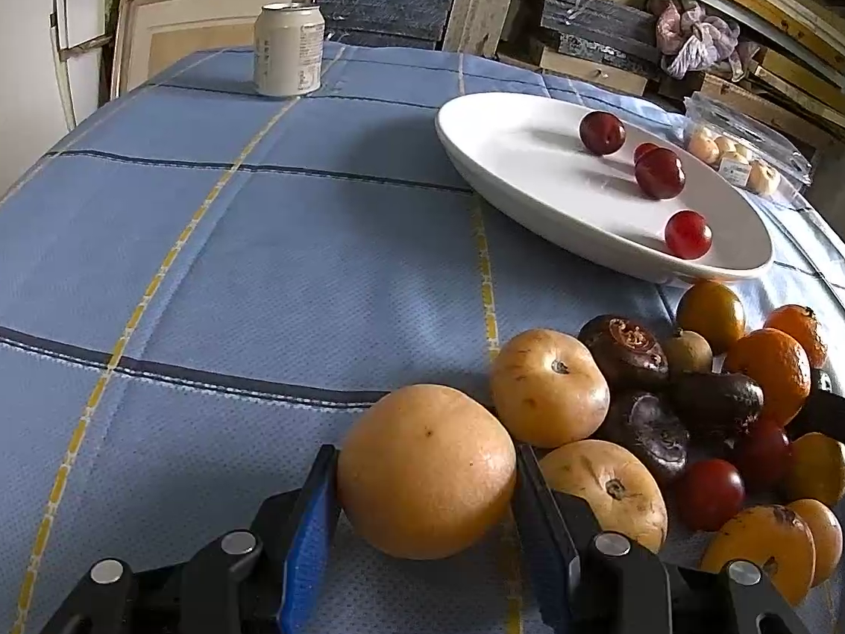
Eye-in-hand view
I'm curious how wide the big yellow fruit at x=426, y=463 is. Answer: Approx. 4.3 centimeters.
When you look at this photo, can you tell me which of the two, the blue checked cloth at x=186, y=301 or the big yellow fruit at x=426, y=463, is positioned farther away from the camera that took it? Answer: The blue checked cloth.
